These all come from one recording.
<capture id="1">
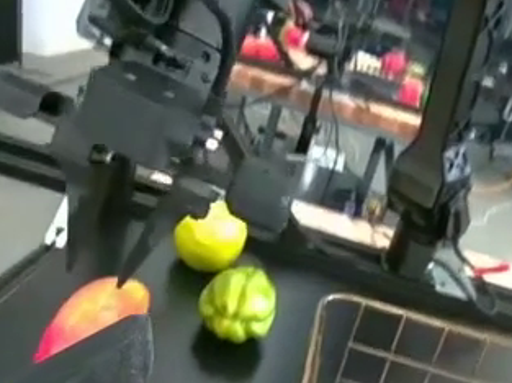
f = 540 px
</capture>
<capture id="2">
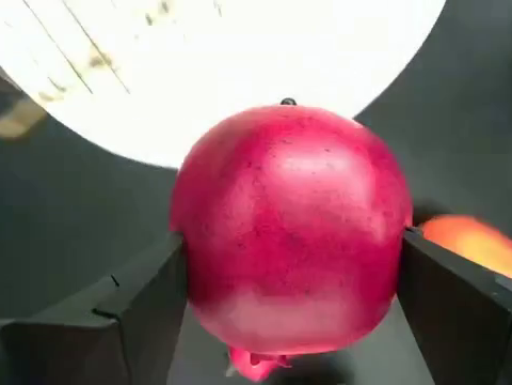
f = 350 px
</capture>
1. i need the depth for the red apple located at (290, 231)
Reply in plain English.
The red apple located at (290, 231) lies at roughly 8.2 centimetres from the camera.
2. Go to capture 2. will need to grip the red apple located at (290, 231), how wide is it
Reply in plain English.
The real width of the red apple located at (290, 231) is roughly 6.3 centimetres.
